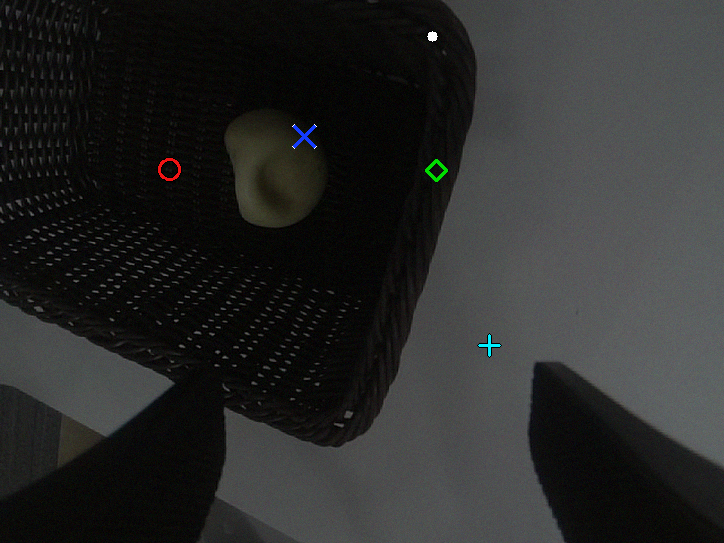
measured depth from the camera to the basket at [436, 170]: 20 centimetres
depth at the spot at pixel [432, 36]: 19 centimetres
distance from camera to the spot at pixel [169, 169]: 36 centimetres
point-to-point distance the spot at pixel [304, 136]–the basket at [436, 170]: 13 centimetres
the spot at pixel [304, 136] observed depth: 31 centimetres
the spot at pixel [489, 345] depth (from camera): 32 centimetres
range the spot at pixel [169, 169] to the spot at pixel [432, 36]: 22 centimetres
